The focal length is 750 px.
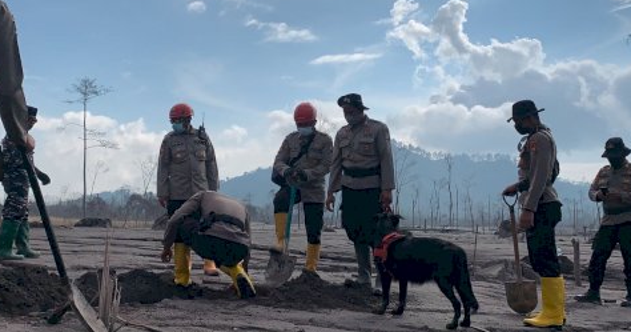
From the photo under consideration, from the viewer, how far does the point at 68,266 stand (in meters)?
9.24

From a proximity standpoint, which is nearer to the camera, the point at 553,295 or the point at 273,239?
the point at 553,295

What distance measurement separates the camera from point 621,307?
7.78 meters

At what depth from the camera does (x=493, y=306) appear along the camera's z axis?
291 inches

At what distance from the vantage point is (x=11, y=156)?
906 cm

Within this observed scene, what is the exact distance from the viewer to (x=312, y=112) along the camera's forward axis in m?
8.37

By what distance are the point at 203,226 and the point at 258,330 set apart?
1.63 m

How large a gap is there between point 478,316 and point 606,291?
13.6 feet

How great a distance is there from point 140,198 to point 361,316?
37.2m

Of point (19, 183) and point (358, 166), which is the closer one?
point (358, 166)

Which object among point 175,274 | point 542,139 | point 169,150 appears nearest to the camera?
point 542,139

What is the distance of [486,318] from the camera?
6.45m

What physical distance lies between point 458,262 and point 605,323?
1.57 meters

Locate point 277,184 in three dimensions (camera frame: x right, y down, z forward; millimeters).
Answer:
(-413, 203, 8258)

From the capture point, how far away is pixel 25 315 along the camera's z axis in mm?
5299

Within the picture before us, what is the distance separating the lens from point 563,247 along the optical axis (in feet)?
75.0

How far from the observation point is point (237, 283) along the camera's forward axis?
666 centimetres

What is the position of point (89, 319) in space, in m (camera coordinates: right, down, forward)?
(-1.23, 0.83, 4.15)

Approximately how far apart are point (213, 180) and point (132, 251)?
5128mm

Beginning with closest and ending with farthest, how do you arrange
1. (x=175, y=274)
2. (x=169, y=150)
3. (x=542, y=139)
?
(x=542, y=139)
(x=175, y=274)
(x=169, y=150)

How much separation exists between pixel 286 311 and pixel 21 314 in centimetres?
200

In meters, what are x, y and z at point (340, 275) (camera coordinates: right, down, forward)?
(0.32, 1.42, 9.84)

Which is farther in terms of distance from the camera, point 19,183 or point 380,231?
point 19,183
